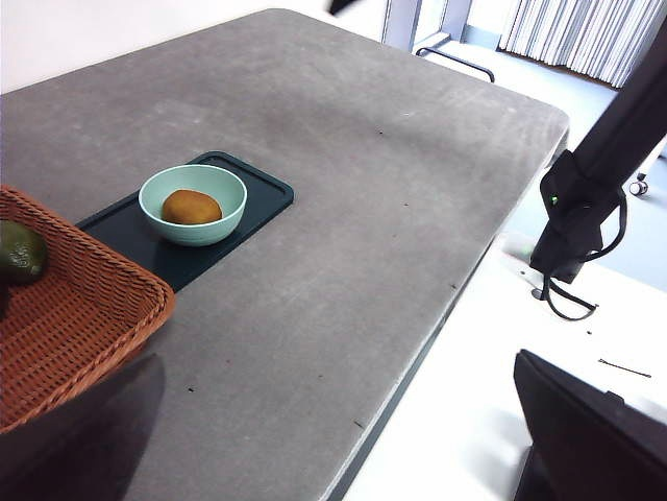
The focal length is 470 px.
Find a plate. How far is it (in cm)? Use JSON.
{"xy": [261, 199], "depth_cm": 65.0}
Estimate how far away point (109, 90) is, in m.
0.82
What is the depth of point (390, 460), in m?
0.41
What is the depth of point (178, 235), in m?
0.54
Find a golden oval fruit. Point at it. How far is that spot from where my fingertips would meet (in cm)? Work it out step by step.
Where the fingertips would meet: at (345, 364), depth ≈ 12.3 cm
Golden oval fruit: at (192, 206), depth ≈ 55.3 cm
Forward = object depth - fingertip depth = 55.3 - 12.3 = 43.0 cm
Right of the fingertips ≈ -17.5 cm
Down from the fingertips ≈ -8.2 cm
Distance = √(forward² + right² + down²) = √(43.0² + (-17.5)² + (-8.2)²) = 47.1 cm
